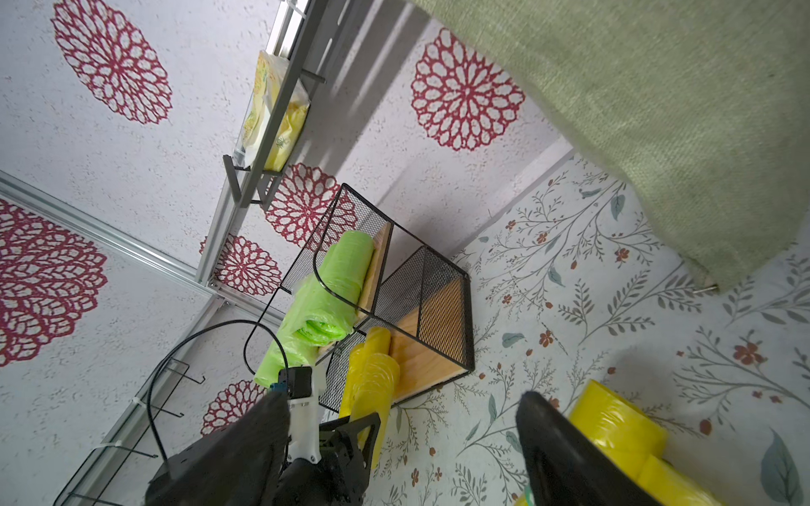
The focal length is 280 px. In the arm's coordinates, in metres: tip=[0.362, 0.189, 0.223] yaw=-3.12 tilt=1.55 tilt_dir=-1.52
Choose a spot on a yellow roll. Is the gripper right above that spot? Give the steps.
Yellow roll: at (381, 373)
Spot straight below the gripper: below the picture
Gap right in the picture: about -0.263 m
Gap up in the picture: about 0.252 m
Picture right, in the arm's axes = (cos(yaw), sin(yaw)) = (cos(-3.12), sin(-3.12)) = (-1.000, -0.022)
Picture up, in the arm's axes = (-sin(yaw), cos(yaw)) = (0.022, -1.000)
Move = gap right * picture right + gap up * picture up = -0.263 * (-1.000, -0.022) + 0.252 * (0.022, -1.000) = (0.269, -0.246) m
New position = tip + move = (0.362, 0.189) + (0.269, -0.246) = (0.631, -0.057) m
Distance to move = sqrt(0.269^2 + (-0.246)^2) = 0.365 m
Lined up (within 0.02 m)? 0.365 >= 0.02, so no
